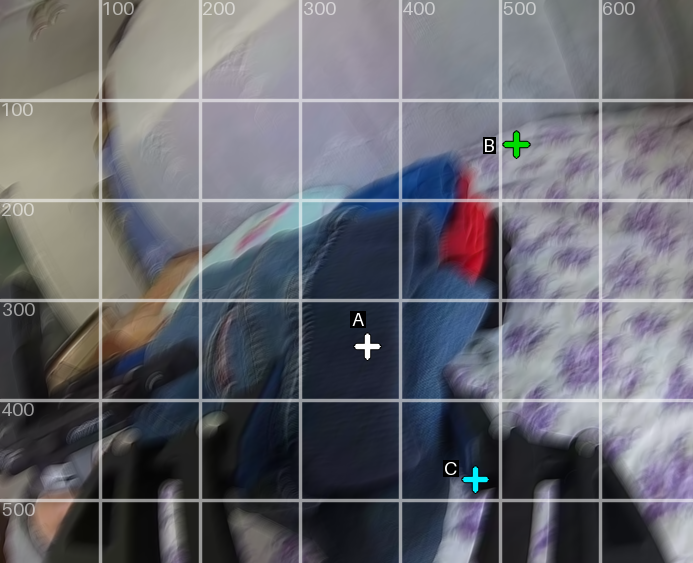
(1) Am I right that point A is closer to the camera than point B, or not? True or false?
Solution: True.
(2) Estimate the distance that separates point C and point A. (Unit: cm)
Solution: Approx. 5.4 cm.
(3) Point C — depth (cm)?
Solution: Approx. 6.0 cm.
